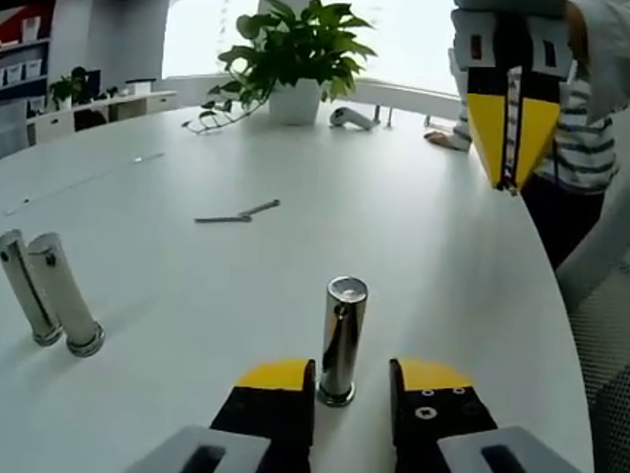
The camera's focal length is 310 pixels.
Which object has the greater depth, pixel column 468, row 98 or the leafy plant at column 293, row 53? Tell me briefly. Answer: The leafy plant at column 293, row 53, by depth.
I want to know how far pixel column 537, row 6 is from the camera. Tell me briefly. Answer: The depth is 11.1 cm.
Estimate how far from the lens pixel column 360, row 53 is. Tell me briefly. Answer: Estimated at 67.5 cm.
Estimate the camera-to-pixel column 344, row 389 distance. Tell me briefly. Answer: That's 12.1 cm.
